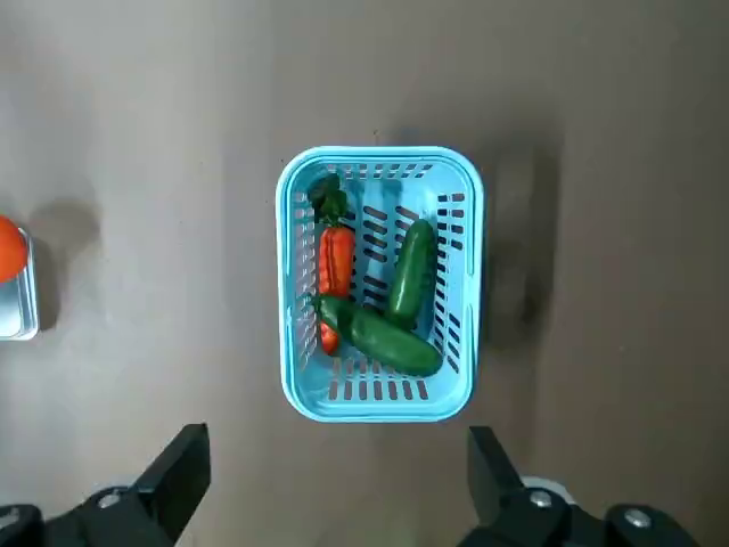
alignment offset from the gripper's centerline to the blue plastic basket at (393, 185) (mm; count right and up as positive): +42, +122
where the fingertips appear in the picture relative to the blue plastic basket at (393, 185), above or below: below
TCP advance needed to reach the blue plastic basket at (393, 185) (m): 0.43
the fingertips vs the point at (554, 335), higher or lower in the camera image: lower
